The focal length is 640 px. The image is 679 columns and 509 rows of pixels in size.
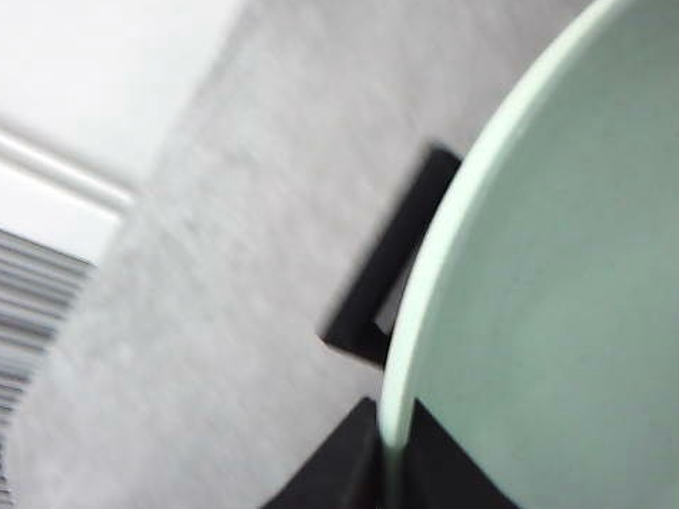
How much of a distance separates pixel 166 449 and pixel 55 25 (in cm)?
101.6

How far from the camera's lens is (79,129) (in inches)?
53.43

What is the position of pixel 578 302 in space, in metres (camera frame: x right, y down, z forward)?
(0.050, 0.010, 0.133)

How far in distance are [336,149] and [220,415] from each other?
224mm

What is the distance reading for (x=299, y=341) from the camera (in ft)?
1.517

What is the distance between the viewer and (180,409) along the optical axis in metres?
0.533

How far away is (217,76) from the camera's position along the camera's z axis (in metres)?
0.707

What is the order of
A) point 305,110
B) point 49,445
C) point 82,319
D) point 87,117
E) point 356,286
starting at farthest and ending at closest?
1. point 87,117
2. point 82,319
3. point 49,445
4. point 305,110
5. point 356,286

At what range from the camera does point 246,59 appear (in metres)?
0.675

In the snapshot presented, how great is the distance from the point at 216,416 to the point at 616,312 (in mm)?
407

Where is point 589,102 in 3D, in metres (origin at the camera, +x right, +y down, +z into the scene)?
(0.045, -0.027, 0.113)

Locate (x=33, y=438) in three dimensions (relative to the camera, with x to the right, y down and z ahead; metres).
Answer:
(-0.318, 0.192, 0.698)

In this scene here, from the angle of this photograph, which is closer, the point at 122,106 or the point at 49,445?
the point at 49,445

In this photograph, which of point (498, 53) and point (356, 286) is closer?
point (356, 286)

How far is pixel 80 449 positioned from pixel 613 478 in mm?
577

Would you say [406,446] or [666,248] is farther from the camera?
[666,248]

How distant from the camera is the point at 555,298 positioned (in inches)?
5.09

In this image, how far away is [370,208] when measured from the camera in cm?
46.1

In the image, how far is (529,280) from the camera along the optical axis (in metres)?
0.125

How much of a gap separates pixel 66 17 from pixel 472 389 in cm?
134.8

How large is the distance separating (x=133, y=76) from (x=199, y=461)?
1.073 m

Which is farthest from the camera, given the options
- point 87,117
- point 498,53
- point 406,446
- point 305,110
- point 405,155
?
point 87,117

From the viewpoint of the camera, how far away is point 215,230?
0.598m
